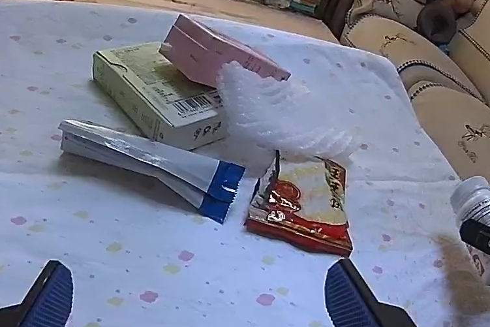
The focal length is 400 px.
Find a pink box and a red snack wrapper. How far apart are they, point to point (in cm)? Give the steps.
Pink box: at (224, 51), depth ≈ 30.3 cm
Red snack wrapper: at (303, 207), depth ≈ 27.4 cm
Offset in the image plane ≈ 12.9 cm
Depth offset = 30.3 − 27.4 = 2.9 cm
Distance = √(offset in the image plane² + depth offset²) = √(12.9² + 2.9²) = 13.2 cm
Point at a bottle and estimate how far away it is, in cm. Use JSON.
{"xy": [482, 204], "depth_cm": 25.6}
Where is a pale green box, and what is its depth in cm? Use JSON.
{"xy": [153, 90], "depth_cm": 30.8}
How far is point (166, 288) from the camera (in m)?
0.22
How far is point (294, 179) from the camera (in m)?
0.30
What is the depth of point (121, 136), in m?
0.26
